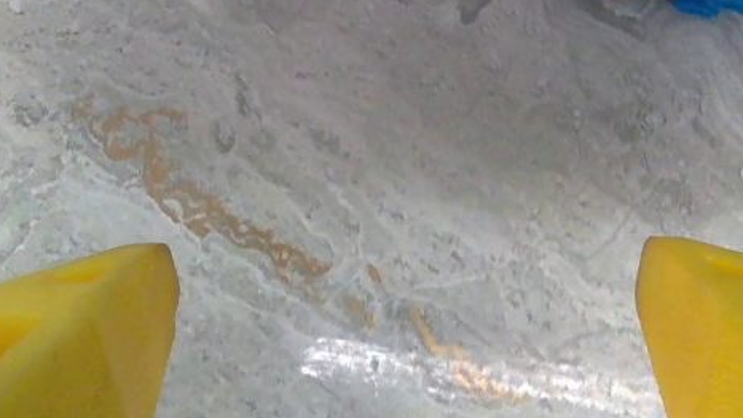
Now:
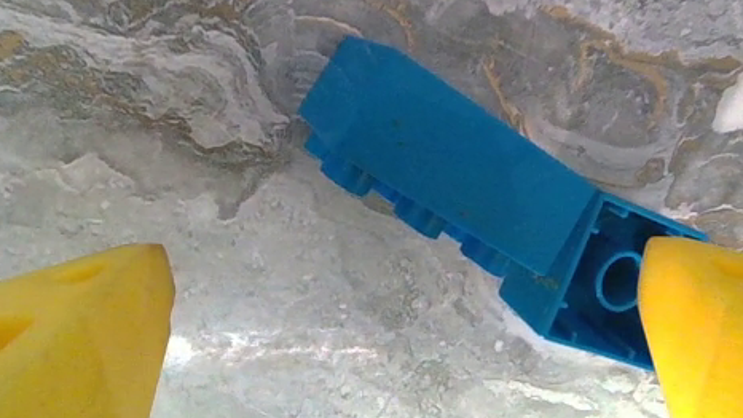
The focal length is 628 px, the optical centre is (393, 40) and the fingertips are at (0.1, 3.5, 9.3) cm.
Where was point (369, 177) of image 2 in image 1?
out of view
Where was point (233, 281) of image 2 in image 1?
[475, 80]
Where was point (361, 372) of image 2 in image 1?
[598, 181]
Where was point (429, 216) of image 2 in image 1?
out of view
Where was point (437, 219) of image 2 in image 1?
out of view
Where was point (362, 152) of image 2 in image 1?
out of view
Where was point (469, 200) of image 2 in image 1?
out of view
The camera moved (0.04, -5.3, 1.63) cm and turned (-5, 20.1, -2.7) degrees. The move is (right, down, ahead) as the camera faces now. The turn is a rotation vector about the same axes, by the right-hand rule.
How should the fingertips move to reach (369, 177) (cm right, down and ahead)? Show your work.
In image 1: out of view, so can't triangulate
Depth by eye: about 10.4 cm
Right of the camera = (x - centre x) * depth / focal length = (369 - 393) * 10.4 / 628 = -0.4 cm
Down from the camera = (y - centre y) * depth / focal length = (177 - 40) * 10.4 / 628 = 2.3 cm
From the fingertips = (right, down, depth) - fingertips = (-0.4, 2.3, 10.4) - (0.1, 3.5, 9.3) = (-0.5, -1.2, 1.1) cm
Between the fingers? no
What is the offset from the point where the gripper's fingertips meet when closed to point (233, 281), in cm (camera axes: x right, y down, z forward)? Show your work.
In image 1: (475, 80)
Lens distortion: small
With the camera's turn undone = (475, 80) rotated by (5, -20.1, 2.7) degrees = (251, 23)
Parallax in y = 23 - 281 = -258 px
Pixels from centre = 23 - 40 = -17 px
Depth = (focal length * move down - pixels from centre * move ahead) / parallax = (628 * (-5.3) - (-17) * 1.63) / (-258) = (-3328.4 - (-27.71)) / (-258) = -3300.69 / (-258) = 12.8 cm
Right of the camera = (x - centre x) * depth / focal length = (233 - 393) * 12.8 / 628 = -3.3 cm
Down from the camera = (y - centre y) * depth / focal length = (281 - 40) * 12.8 / 628 = 4.9 cm
From the fingertips = (right, down, depth) - fingertips = (-3.3, 4.9, 12.8) - (0.1, 3.5, 9.3) = (-3.4, 1.4, 3.5) cm
Between the fingers? no
